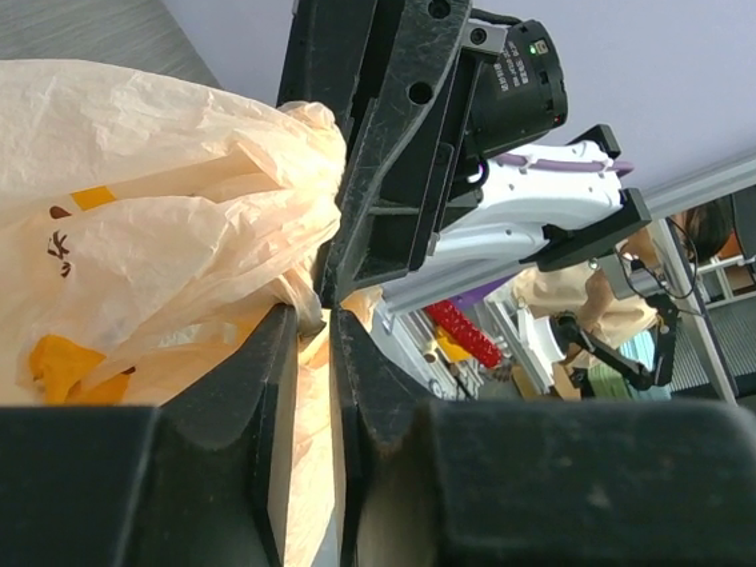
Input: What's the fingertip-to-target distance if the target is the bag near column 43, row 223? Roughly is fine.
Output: 0.07 m.
